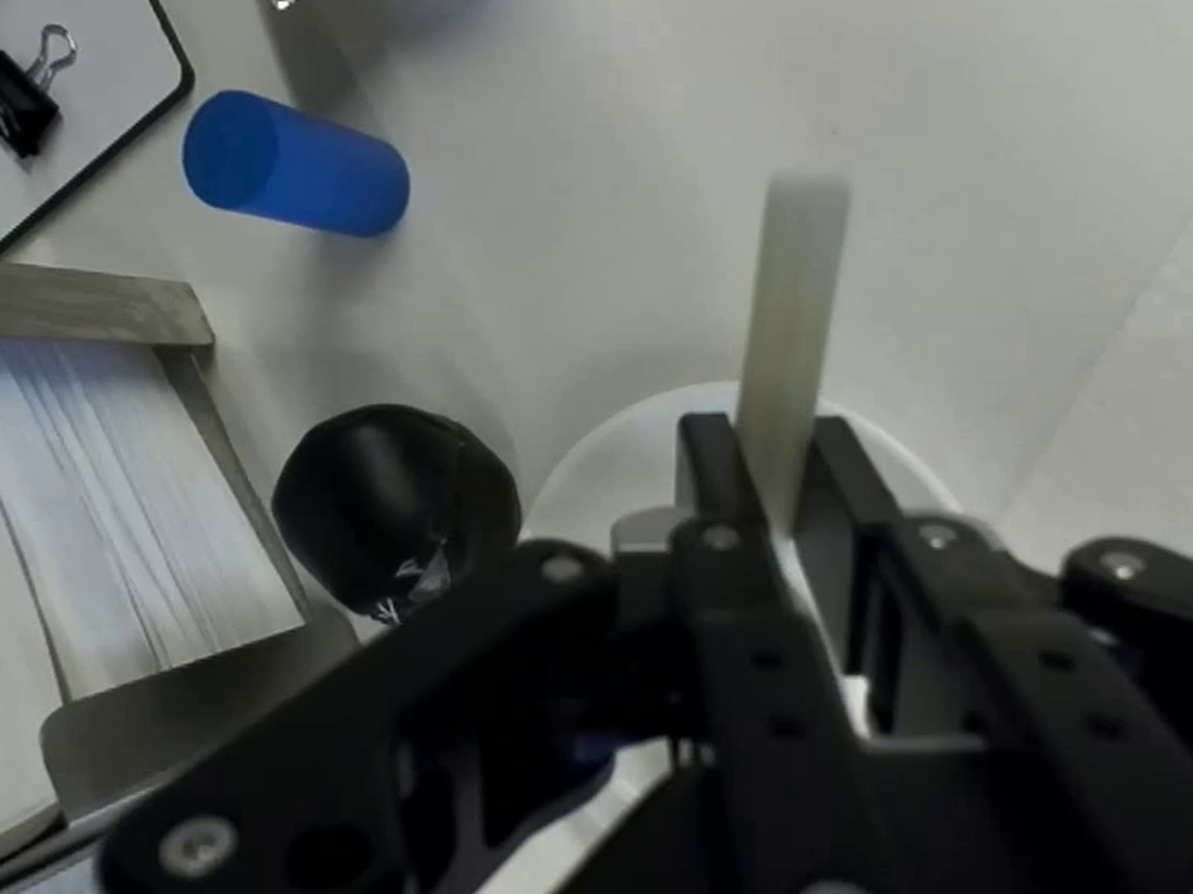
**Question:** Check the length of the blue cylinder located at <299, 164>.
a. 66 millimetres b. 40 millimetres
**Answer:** a

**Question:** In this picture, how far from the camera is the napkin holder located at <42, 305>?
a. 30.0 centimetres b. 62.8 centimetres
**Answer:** a

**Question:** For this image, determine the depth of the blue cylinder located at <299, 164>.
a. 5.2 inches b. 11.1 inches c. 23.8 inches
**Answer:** b

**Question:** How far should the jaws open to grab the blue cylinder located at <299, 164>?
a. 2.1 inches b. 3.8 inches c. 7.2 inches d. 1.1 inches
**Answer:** d

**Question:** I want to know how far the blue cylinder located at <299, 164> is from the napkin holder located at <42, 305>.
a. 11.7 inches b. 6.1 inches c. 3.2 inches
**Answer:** c

